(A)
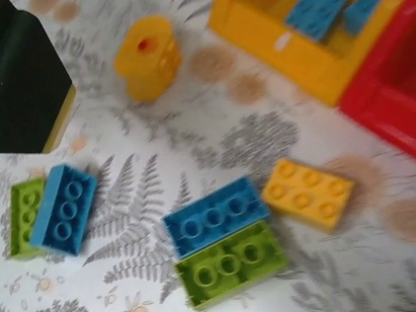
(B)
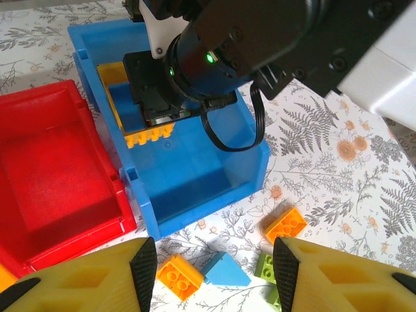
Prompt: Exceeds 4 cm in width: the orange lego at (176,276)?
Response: yes

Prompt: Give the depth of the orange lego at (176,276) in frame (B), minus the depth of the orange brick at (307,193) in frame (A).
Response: 5.5 cm

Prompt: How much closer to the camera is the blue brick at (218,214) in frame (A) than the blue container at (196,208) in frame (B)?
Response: 3.9 cm

